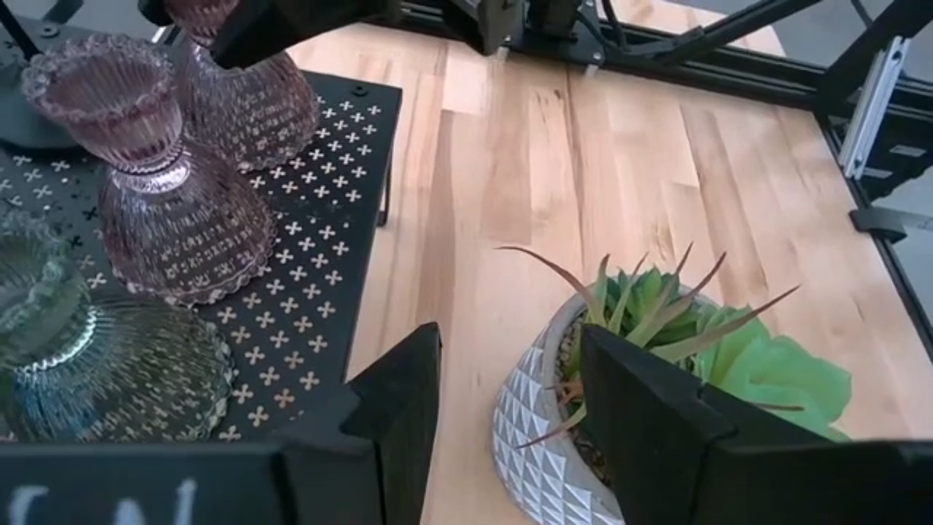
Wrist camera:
- how far from the plant at column 636, row 305 are the gripper tips right now
Give it in cm. Format: JSON
- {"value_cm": 13.4}
